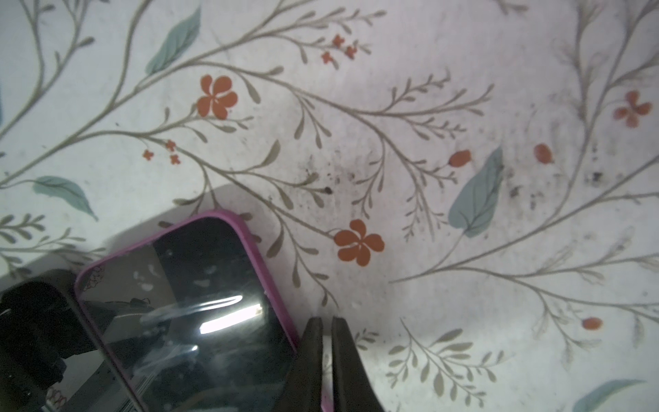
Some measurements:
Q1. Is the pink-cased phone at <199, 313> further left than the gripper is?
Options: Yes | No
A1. Yes

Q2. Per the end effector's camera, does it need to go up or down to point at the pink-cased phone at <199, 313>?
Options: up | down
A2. up

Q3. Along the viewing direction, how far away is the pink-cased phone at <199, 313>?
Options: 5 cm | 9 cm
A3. 9 cm

